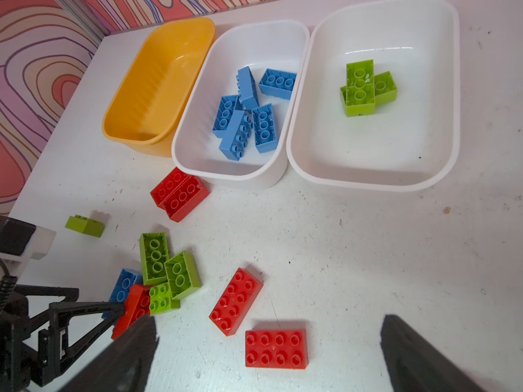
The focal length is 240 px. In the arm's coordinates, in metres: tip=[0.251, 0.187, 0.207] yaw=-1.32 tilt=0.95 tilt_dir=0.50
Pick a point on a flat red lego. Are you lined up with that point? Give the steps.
Flat red lego: pixel (276, 349)
Spot straight below the gripper: (325, 317)
Gap right in the image ~ -0.051 m
Gap up in the image ~ -0.028 m
Image right, in the arm's axes = (cos(yaw), sin(yaw)) = (cos(-1.32), sin(-1.32)) = (0.248, -0.969)
Image up, in the arm's axes = (-sin(yaw), cos(yaw)) = (0.969, 0.248)
Move = gap right * image right + gap up * image up = -0.051 * (0.248, -0.969) + (-0.028) * (0.969, 0.248) = (-0.040, 0.042) m
Target = tip + move = (0.251, 0.187) + (-0.040, 0.042) = (0.211, 0.229) m
Length of the move = sqrt((-0.040)**2 + 0.042**2) = 0.058 m
Lined up (within 0.02 m)? 0.058 >= 0.02, so no
